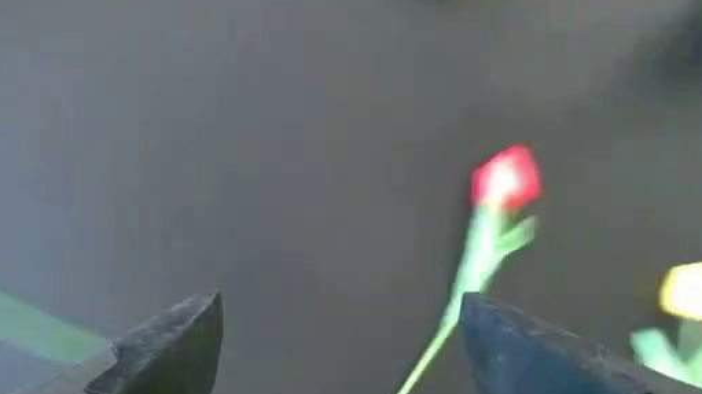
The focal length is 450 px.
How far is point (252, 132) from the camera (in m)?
0.317
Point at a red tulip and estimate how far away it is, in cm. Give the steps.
Position in the image: (506, 184)
Endpoints: (492, 158), (517, 208)
Apparent span = sqrt((517 - 492)^2 + (208 - 158)^2) = 56 px
Physical span: about 4.3 cm
Depth = focal length * physical span / apparent span = 450 * 4.3 / 56 = 34.6 cm
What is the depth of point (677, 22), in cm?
41.9
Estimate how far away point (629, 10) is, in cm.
40.6
